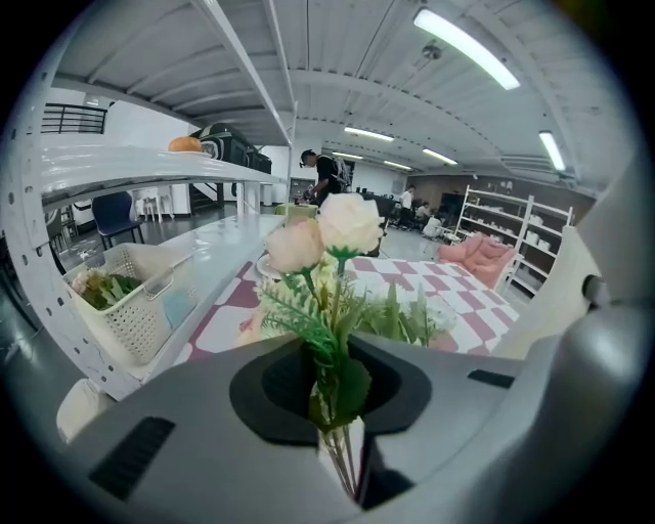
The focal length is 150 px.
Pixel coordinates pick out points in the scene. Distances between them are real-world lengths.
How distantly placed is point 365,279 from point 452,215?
18.701 ft

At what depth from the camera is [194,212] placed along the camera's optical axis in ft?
9.572

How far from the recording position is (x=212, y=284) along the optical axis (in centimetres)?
44.5

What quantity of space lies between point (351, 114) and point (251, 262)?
4.152 m

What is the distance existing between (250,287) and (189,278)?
0.546 ft

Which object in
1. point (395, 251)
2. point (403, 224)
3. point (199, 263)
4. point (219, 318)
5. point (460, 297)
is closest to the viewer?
point (219, 318)

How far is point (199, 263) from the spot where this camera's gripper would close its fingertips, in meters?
0.695

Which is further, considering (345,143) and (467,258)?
(345,143)

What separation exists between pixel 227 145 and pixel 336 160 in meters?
1.815

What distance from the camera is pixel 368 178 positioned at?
17.209 feet

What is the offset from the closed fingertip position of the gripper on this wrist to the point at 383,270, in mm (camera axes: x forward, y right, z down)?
(329, 165, -9)

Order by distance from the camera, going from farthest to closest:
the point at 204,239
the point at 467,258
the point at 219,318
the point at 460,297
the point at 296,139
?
the point at 296,139
the point at 467,258
the point at 204,239
the point at 460,297
the point at 219,318

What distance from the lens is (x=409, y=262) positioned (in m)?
0.516

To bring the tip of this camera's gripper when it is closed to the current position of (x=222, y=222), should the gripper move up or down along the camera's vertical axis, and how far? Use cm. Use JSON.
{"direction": "up", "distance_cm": 35.3}

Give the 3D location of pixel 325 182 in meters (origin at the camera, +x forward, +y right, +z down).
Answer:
(2.151, 0.016, -1.081)

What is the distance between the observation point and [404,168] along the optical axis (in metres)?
5.059

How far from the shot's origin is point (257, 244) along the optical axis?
2.787 feet

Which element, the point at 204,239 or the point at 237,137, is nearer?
the point at 237,137

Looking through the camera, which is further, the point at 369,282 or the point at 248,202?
the point at 248,202

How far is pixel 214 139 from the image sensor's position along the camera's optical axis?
1.667ft

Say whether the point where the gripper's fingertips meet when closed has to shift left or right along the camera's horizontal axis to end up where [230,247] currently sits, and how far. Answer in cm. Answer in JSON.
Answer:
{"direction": "left", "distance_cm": 51.3}

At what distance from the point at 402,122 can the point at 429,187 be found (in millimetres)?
3028

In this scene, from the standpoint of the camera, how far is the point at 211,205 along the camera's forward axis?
371.4 cm

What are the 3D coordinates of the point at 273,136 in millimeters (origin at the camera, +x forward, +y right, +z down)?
(1150, -460, -1077)

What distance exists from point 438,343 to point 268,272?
14.56 inches

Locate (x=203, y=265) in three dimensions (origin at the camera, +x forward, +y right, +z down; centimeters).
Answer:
(54.0, -50.2, 4.0)

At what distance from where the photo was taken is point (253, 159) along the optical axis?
0.958 metres
